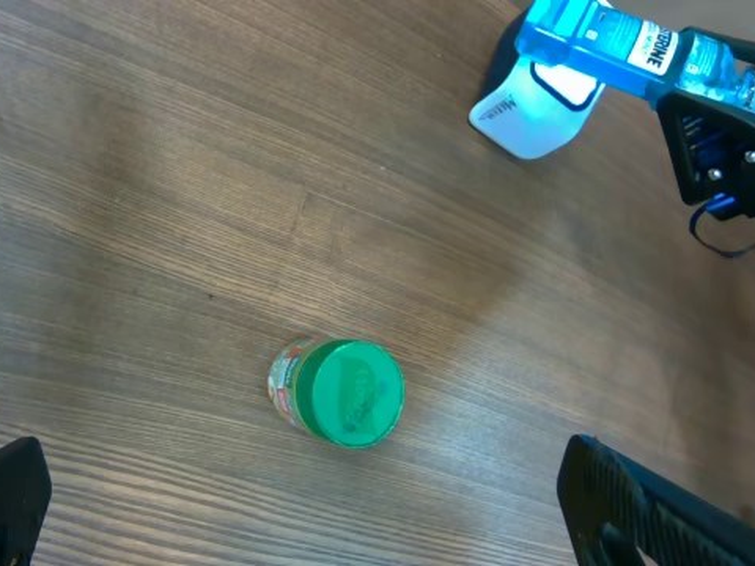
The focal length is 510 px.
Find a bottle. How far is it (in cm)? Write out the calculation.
Position in the image: (648, 60)
Edges: (648, 99), (670, 30)
Size in the image = sqrt((670 - 648)**2 + (99 - 30)**2) = 72 px
True size ~ 4.7 cm
Distance from the camera = focal length * true size / size in the image = 510 * 4.7 / 72 = 33.3 cm
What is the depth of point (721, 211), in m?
0.35
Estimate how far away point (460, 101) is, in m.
0.47
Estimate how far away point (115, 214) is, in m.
0.35
